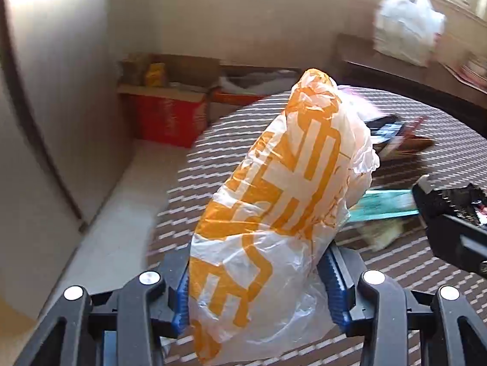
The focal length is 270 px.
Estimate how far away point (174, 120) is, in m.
1.192
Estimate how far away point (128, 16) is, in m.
1.068
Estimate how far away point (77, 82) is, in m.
0.688
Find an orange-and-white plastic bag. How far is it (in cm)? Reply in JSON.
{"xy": [282, 210], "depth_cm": 9.6}
